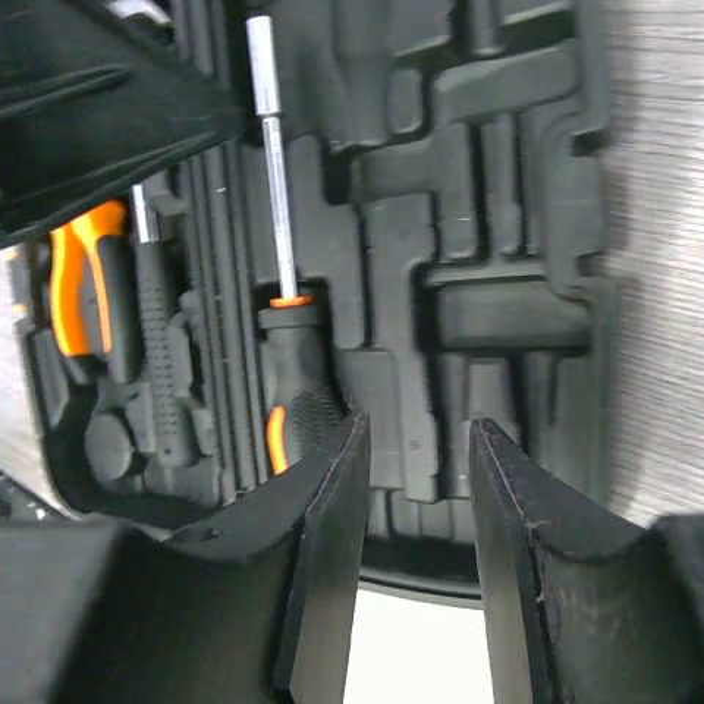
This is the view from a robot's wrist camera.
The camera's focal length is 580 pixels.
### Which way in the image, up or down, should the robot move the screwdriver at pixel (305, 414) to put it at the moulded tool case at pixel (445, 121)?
up

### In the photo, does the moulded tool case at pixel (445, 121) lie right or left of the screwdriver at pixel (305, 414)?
right

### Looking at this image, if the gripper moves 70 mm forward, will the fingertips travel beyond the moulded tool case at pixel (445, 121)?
no

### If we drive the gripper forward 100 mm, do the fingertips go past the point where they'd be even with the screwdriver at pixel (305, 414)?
yes

